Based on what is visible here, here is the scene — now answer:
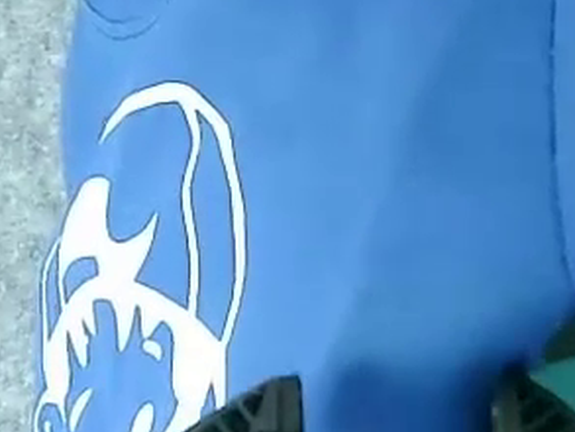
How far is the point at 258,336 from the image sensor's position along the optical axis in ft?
0.545

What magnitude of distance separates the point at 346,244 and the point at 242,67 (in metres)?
0.058

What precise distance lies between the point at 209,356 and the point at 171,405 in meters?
0.018

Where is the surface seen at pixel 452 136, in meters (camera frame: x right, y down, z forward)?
(0.027, -0.013, 0.145)

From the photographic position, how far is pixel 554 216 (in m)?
0.129

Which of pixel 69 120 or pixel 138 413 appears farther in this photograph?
pixel 69 120

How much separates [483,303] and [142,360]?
9.9 cm

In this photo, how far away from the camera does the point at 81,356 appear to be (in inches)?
9.27

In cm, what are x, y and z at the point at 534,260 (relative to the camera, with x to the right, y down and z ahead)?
(3.7, 0.7, 12.9)

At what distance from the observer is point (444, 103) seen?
149 mm

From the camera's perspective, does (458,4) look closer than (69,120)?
Yes

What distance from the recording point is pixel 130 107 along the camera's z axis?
0.226 meters

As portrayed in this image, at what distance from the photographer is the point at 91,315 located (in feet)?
0.760

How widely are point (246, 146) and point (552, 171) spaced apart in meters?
0.071

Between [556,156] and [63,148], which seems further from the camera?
[63,148]

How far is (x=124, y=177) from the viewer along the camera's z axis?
0.735 feet

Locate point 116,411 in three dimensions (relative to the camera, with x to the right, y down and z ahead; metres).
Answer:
(-0.040, 0.046, 0.212)

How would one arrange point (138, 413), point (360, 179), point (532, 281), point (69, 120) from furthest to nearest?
1. point (69, 120)
2. point (138, 413)
3. point (360, 179)
4. point (532, 281)

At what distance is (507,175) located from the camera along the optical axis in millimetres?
137

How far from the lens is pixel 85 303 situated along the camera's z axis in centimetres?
23.5

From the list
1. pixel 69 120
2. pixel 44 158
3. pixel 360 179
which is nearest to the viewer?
pixel 360 179

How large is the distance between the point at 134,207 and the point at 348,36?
7.4 cm

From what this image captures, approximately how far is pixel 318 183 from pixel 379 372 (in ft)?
0.127
